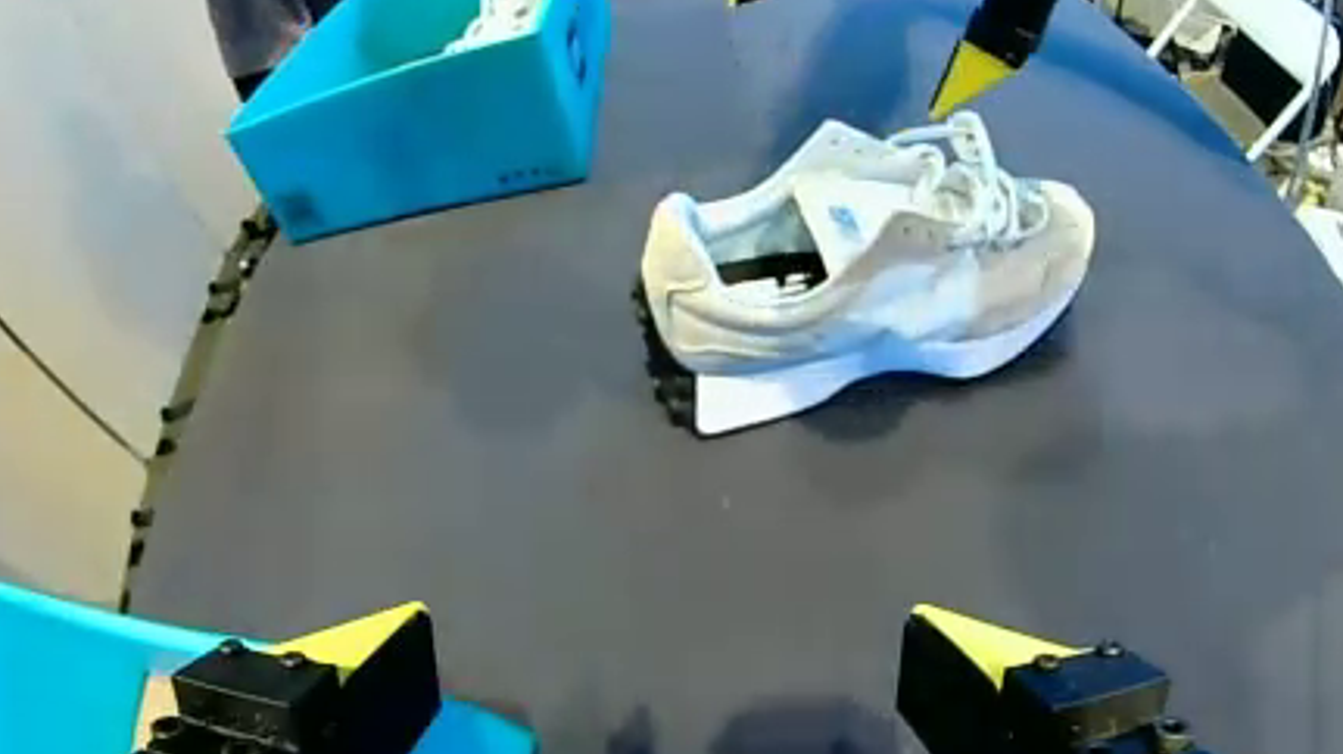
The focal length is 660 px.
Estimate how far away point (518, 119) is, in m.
0.472
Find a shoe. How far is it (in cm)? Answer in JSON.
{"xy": [867, 260], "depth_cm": 29.0}
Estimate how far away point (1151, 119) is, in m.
0.481
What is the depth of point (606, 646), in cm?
29.6
